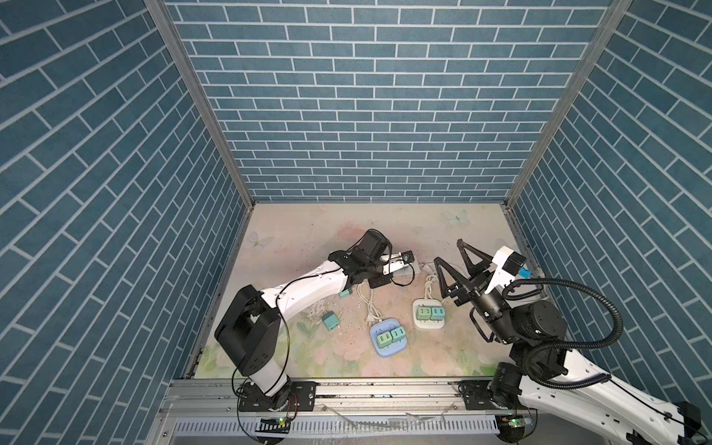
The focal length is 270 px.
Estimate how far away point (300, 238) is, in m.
1.112
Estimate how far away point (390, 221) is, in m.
1.179
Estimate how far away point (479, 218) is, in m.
1.210
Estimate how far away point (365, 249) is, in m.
0.658
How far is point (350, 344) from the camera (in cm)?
84.7
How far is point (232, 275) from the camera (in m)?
1.006
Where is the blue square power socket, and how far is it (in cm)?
(398, 348), 81.3 cm
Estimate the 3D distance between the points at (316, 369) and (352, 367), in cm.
10.7
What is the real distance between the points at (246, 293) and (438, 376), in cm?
61.3
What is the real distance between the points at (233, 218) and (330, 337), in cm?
65.6
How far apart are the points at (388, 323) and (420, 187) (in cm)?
62.0
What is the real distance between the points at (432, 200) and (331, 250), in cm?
53.1
